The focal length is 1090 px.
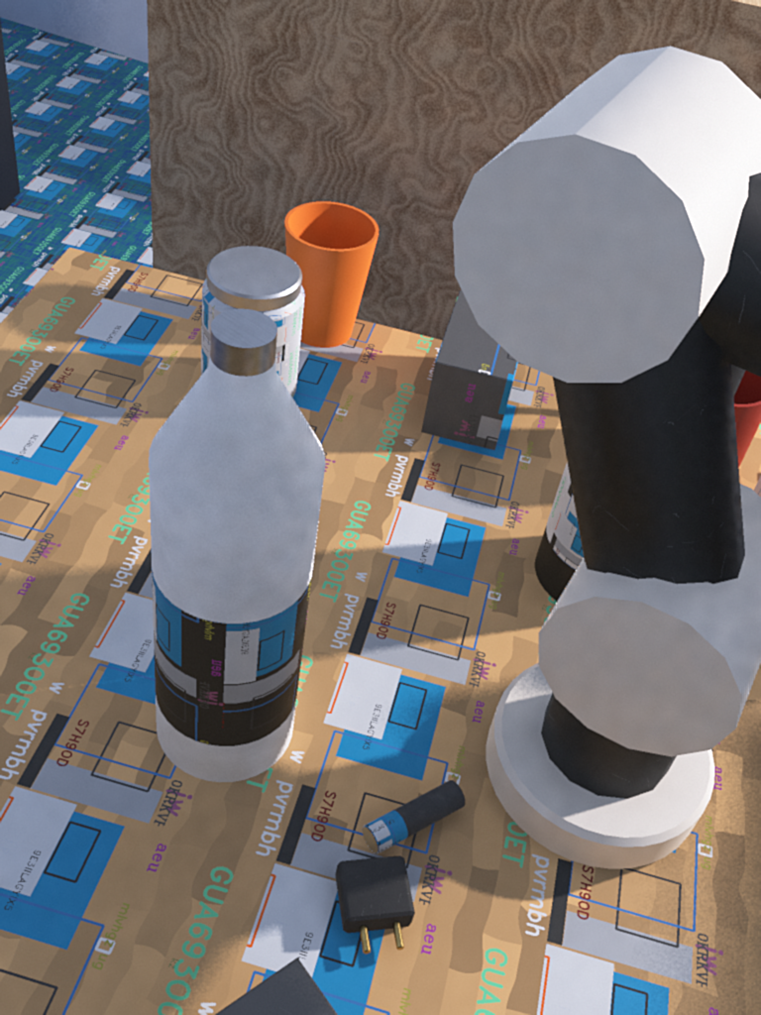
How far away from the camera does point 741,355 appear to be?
491 mm

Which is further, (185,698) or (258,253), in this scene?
(258,253)

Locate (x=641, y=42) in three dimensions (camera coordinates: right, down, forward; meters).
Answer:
(0.251, -0.447, 1.044)

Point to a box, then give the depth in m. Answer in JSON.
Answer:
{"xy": [469, 383], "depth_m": 0.895}

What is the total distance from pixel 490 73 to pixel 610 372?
741 mm

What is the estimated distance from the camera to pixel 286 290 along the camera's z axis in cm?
85.6

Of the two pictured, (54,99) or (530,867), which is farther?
(54,99)

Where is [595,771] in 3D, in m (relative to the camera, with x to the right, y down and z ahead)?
(0.128, 0.158, 0.650)

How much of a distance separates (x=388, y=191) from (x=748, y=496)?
28.78 inches

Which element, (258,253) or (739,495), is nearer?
(739,495)

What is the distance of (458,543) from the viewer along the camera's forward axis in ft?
2.791

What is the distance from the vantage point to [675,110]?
1.434ft

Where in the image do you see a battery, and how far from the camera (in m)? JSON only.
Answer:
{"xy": [413, 817], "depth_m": 0.655}

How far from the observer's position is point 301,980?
0.547 metres

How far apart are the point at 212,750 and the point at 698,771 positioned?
303 millimetres

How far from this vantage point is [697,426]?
1.631 ft

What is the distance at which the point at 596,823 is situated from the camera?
0.648m

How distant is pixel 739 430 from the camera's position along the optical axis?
34.52 inches

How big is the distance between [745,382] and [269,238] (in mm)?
611
